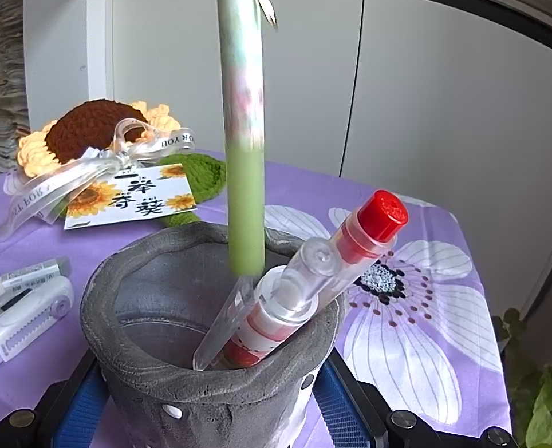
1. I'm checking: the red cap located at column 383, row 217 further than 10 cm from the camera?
no
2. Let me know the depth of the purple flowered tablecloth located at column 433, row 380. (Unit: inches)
7.5 in
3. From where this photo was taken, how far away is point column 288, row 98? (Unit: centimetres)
63.4 cm
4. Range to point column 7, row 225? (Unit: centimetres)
24.8 cm
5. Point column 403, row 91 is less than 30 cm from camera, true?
no
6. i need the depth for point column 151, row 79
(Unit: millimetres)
677 mm
